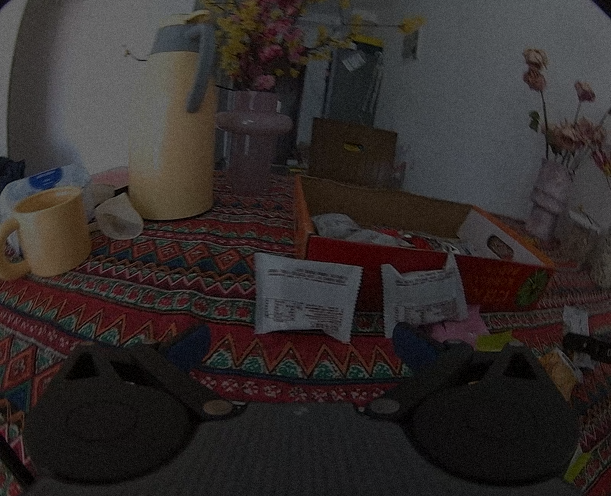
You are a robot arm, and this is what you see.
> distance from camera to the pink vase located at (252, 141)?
approximately 0.490 m
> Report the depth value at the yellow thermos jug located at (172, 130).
approximately 0.322 m
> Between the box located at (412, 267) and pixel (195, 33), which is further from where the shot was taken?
pixel (195, 33)
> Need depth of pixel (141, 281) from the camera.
approximately 0.246 m
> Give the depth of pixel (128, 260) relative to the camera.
approximately 0.275 m
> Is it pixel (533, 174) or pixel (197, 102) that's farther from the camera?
pixel (533, 174)
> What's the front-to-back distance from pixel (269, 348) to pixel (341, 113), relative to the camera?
approximately 2.616 m
